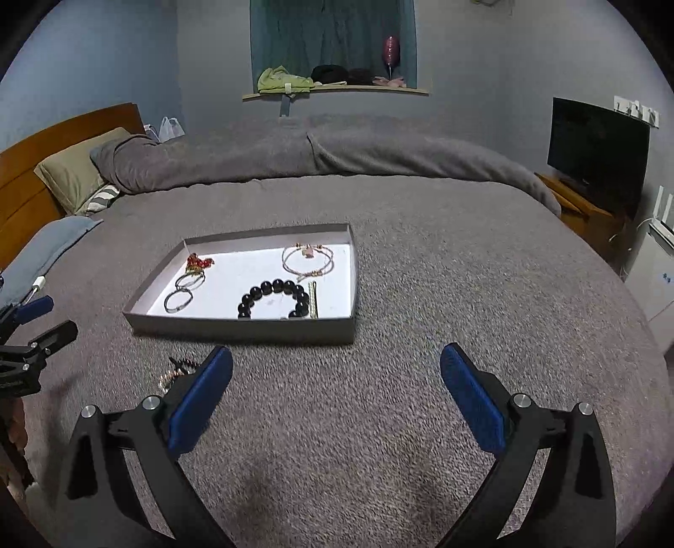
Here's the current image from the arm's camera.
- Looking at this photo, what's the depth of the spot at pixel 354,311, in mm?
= 236
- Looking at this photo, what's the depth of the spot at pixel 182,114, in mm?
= 1806
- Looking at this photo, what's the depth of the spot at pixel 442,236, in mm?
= 402
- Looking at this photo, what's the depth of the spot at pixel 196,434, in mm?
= 66
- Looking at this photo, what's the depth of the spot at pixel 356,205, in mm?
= 527
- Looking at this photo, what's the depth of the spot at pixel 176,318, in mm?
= 237
